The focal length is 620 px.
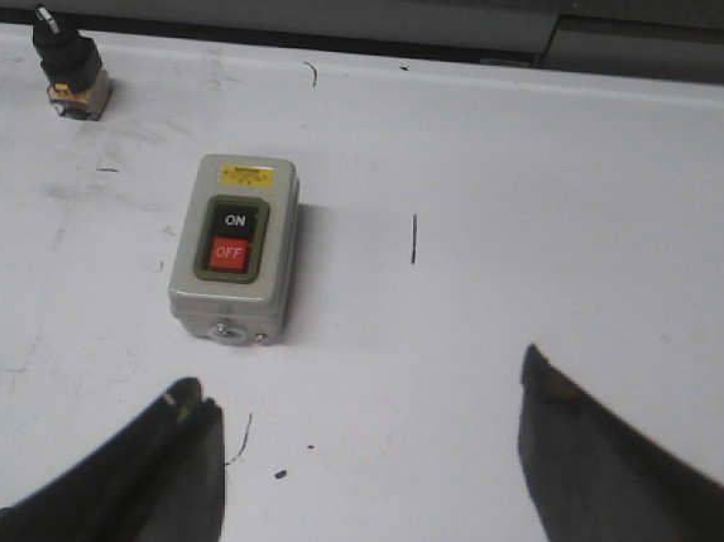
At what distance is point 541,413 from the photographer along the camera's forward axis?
103mm

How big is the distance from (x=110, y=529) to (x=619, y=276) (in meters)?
0.37

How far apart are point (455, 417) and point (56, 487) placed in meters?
0.28

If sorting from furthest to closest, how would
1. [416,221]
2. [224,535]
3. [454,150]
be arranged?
[454,150]
[416,221]
[224,535]

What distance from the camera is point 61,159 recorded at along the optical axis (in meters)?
0.41

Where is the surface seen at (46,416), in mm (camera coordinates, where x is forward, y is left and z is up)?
(328, 164, -75)

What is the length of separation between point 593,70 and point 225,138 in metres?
0.29

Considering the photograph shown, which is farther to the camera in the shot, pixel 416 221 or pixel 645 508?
pixel 416 221

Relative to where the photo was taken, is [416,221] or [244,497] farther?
[416,221]

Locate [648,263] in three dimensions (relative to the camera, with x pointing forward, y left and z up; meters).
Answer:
(0.393, -0.179, 0.005)

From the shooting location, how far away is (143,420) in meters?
0.09

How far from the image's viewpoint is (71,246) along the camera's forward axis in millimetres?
379

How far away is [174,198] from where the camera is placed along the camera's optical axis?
400 millimetres

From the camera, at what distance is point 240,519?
308mm

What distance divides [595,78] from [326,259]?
0.849ft

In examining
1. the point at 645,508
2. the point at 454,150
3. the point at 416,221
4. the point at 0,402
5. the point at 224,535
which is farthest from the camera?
the point at 454,150

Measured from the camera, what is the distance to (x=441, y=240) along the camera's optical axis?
0.39 meters

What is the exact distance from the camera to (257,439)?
32.7cm

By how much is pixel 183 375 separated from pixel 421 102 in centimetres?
25.4

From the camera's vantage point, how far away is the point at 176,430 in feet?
0.31

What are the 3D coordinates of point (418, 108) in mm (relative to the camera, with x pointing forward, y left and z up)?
(450, -41, 119)

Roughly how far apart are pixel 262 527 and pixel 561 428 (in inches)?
9.74

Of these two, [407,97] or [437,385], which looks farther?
[407,97]
